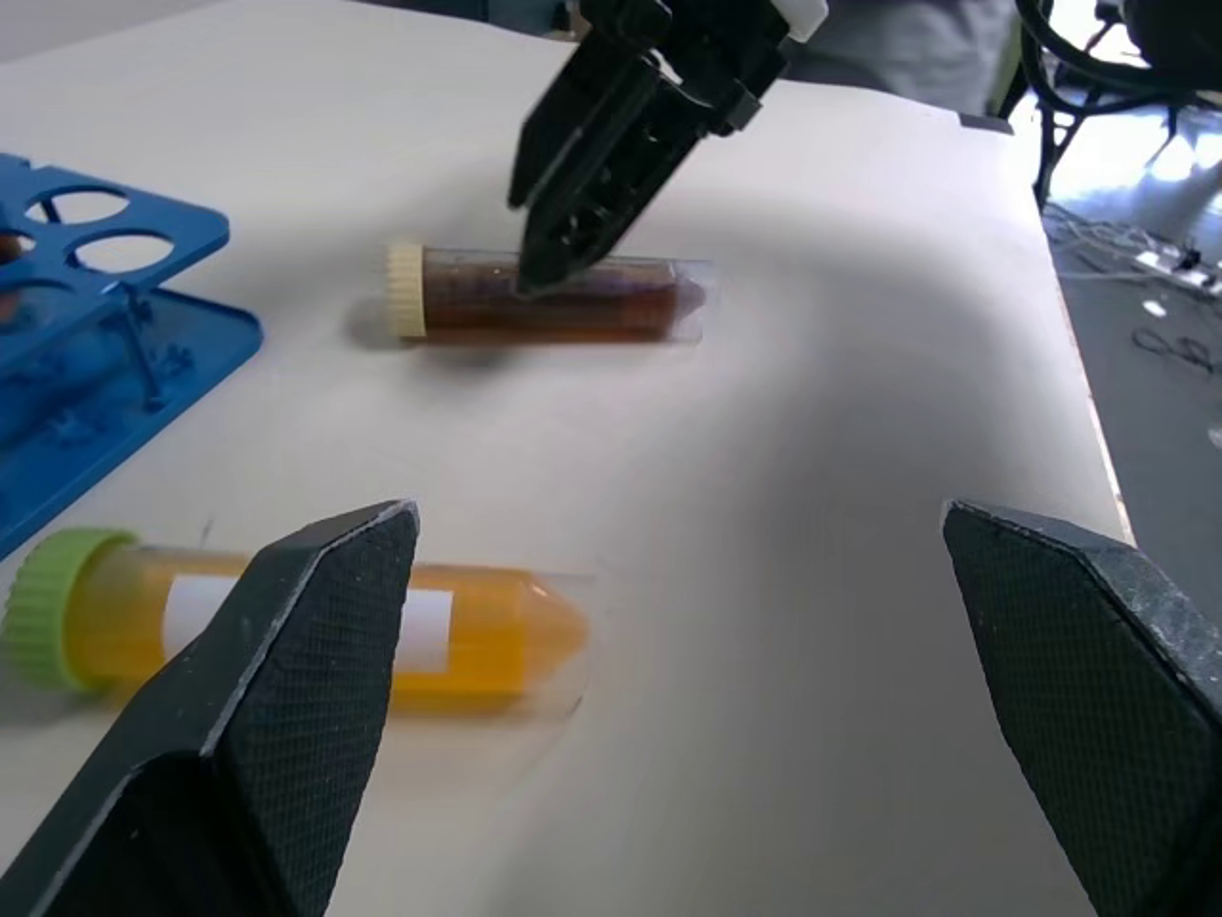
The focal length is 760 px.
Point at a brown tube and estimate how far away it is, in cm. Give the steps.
Location: (451, 297)
Opposite edges: (390, 292), (695, 310)
Size in the image = √((695 − 390)² + (310 − 292)²) = 306 px
Real size ≈ 11.1 cm
Distance from the camera = focal length × real size / size in the image = 760 × 11.1 / 306 = 27.6 cm
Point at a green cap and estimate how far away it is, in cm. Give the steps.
Location: (44, 583)
Opposite edges: (38, 685), (82, 529)
Size in the image = √((82 − 38)² + (685 − 529)²) = 162 px
Real size ≈ 3.3 cm
Distance from the camera = focal length × real size / size in the image = 760 × 3.3 / 162 = 15.5 cm
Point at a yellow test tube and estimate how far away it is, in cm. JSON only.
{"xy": [104, 606], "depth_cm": 15.5}
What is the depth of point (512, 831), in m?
0.148
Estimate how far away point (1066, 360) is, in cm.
30.1
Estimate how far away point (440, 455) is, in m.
0.228
